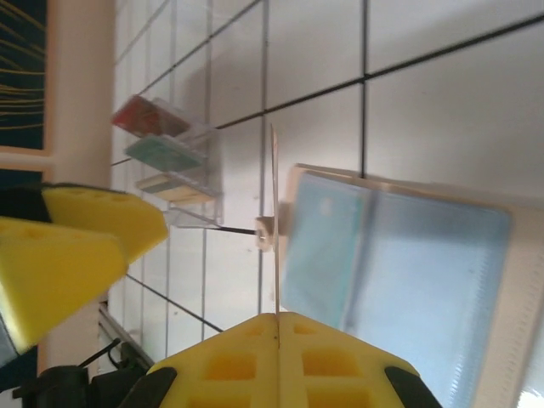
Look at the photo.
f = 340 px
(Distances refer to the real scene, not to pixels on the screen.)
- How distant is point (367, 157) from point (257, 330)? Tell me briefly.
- Close to 144 millimetres.
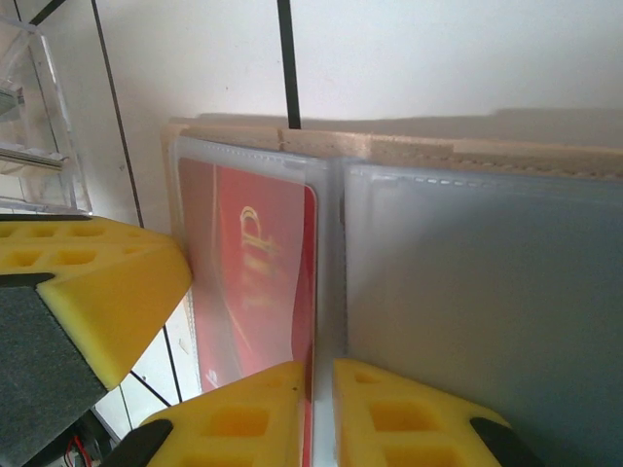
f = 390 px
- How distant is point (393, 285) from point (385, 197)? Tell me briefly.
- Close to 17 millimetres.
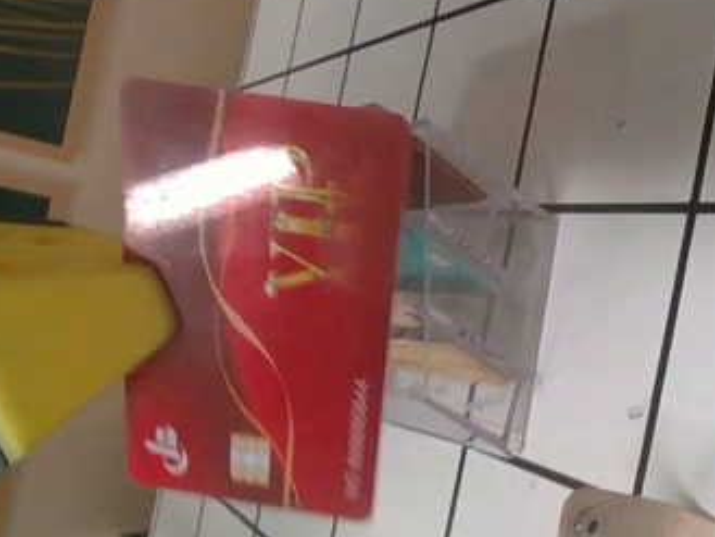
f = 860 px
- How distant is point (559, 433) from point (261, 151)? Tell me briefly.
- Close to 187 millimetres.
